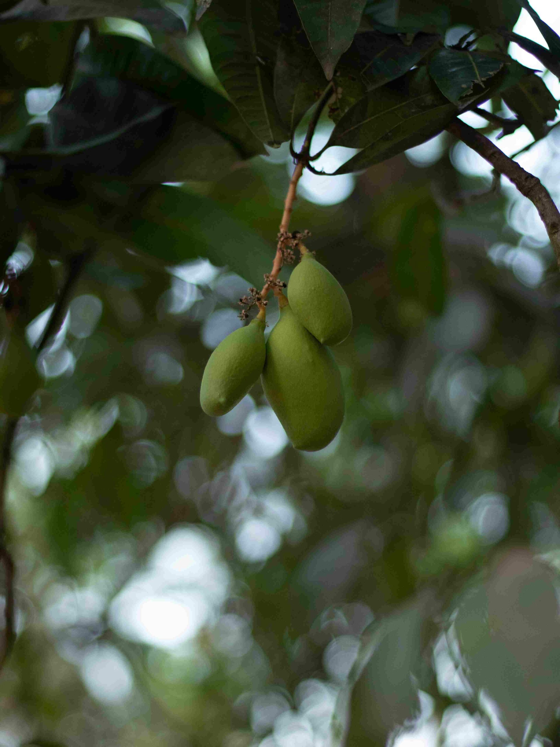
1. the leaf with holes near 462,72 further than 80 cm from cam
Yes or no?
No.
2. Where along the depth axis is the small green mango near 302,383, counting from the camera, in centimeters?
51.9 cm.
3. Give me the range from the camera to the fruit stalk near 291,193. I need it in centimeters.
56.4 cm.
4. Does the surface at 124,209 appear deeper in the image than the surface at 218,40? Yes or no?
Yes.
5. Next, the distance between the surface at 500,3 and the small green mango near 302,383. I need it in centimeters.
28.9 cm.
